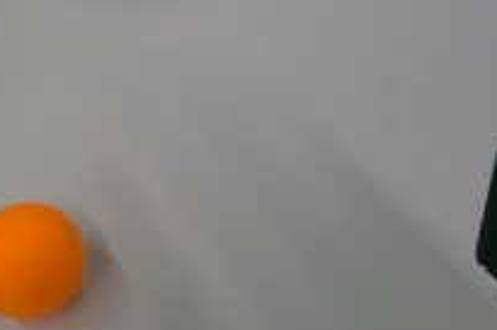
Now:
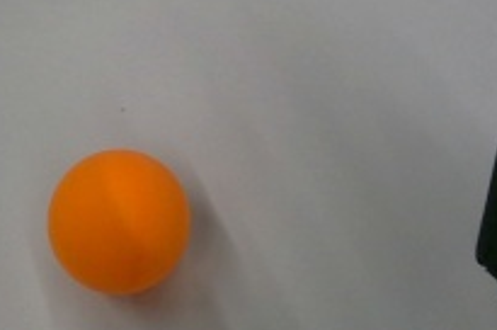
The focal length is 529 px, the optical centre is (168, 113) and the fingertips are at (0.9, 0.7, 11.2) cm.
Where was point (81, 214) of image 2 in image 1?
out of view
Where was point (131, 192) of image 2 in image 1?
[35, 234]
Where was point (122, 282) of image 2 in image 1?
[29, 308]
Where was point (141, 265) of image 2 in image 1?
[45, 293]
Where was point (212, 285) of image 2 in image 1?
[109, 309]
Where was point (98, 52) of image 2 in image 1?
[11, 130]
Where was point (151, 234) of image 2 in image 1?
[53, 267]
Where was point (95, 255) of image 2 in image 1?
[6, 286]
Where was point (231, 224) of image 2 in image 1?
[124, 259]
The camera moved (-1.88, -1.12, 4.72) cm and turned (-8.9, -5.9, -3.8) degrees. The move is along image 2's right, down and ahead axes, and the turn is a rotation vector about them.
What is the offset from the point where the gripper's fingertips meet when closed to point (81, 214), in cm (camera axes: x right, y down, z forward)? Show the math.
Match in image 1: out of view, so can't triangulate
Estimated depth ≈ 13.7 cm
Right of the camera = (x − centre x) × depth ÷ focal length = (81 − 168) × 13.7 ÷ 529 = -2.3 cm
Down from the camera = (y − centre y) × depth ÷ focal length = (214 − 113) × 13.7 ÷ 529 = 2.6 cm
From the fingertips = (right, down, depth) − fingertips = (-2.3, 2.6, 13.7) − (0.9, 0.7, 11.2) = (-3.2, 1.9, 2.5) cm
Between the fingers? no
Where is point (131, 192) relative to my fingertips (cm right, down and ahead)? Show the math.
Match in image 1: (35, 234)
Lens distortion: small
Corrected for the turn = (35, 234) rotated by (8.9, 5.9, 3.8) degrees = (89, 141)
Shift in y = 141 − 192 = -51 px
Pixels from centre = 141 − 113 = 28 px
Depth = (focal length × move down − pixels from centre × move ahead) ÷ shift = (529 × (-1.12) − 28 × 4.72) ÷ (-51) = (-592.48 − 132.16) ÷ (-51) = -724.64 ÷ (-51) = 14.2 cm
Right of the camera = (x − centre x) × depth ÷ focal length = (131 − 168) × 14.2 ÷ 529 = -1.0 cm
Down from the camera = (y − centre y) × depth ÷ focal length = (192 − 113) × 14.2 ÷ 529 = 2.1 cm
From the fingertips = (right, down, depth) − fingertips = (-1.0, 2.1, 14.2) − (0.9, 0.7, 11.2) = (-1.9, 1.4, 3.0) cm
Between the fingers? no
